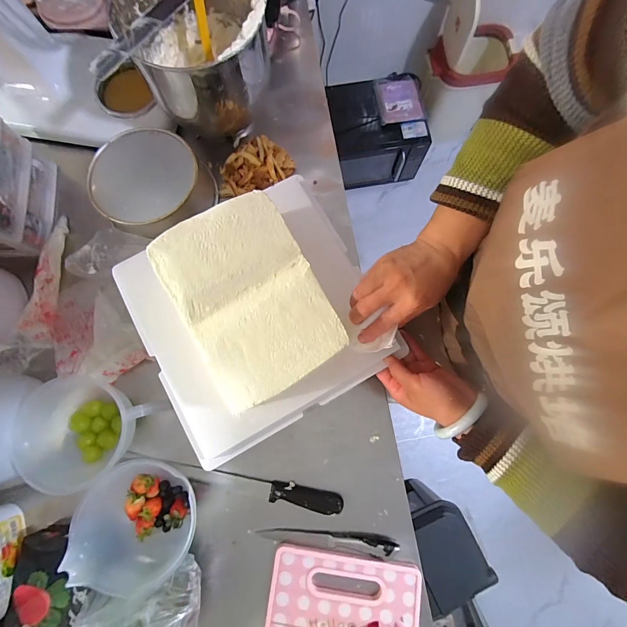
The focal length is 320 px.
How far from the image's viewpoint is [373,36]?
1045 millimetres

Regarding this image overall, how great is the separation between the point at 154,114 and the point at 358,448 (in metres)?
0.69

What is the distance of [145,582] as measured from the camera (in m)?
0.42

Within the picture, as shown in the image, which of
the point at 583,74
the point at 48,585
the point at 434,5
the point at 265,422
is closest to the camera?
the point at 583,74

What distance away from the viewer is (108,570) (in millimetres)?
429

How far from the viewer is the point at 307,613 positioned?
0.47m

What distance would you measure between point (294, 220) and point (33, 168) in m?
0.52

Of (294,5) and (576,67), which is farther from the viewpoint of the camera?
(294,5)

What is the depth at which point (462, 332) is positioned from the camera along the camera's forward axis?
0.41 m

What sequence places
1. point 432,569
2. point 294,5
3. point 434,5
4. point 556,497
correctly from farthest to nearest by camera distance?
point 434,5, point 432,569, point 294,5, point 556,497

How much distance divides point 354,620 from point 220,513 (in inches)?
9.81

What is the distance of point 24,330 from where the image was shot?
1.757 feet

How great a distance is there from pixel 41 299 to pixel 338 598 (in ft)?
2.25

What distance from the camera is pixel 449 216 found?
35.5 centimetres

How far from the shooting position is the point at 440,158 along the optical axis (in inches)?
54.39

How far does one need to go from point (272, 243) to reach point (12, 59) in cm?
58.4

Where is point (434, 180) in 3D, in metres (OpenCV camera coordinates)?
(0.518, -0.566, 1.372)

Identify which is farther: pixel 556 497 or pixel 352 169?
pixel 352 169

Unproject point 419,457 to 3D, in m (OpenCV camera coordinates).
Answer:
(0.400, 0.547, 1.215)

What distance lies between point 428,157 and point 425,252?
1.25 metres

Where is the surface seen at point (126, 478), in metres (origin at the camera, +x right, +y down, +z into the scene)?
(-0.281, 0.248, 0.482)

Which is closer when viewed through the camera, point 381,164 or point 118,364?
point 118,364

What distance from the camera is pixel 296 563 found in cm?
48.7
